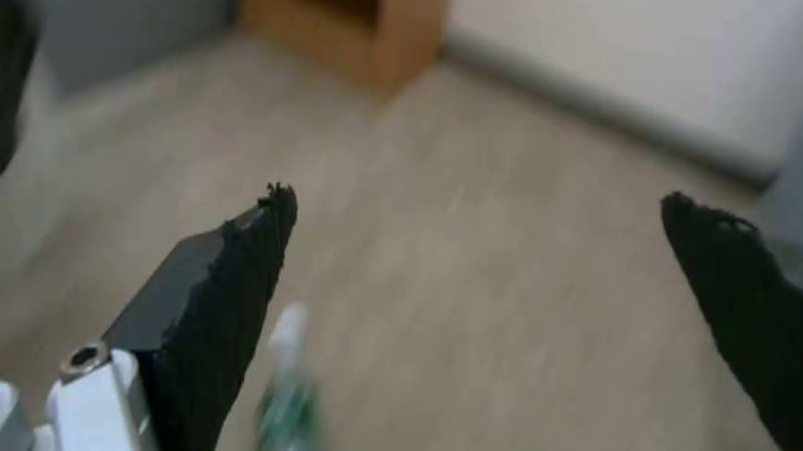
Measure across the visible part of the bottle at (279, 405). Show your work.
Real span ≈ 5.2 cm
Edge pixels: (260, 405), (316, 405)
Apparent span = 316 − 260 = 56 px
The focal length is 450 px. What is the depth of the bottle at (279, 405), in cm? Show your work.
Distance = focal length × real span / apparent span = 450 × 5.2 / 56 = 41.8 cm
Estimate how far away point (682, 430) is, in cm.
55.4
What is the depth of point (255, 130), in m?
0.807
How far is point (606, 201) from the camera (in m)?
0.872
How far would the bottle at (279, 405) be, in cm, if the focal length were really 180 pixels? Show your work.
Distance = focal length × real span / apparent span = 180 × 5.2 / 56 = 16.7 cm
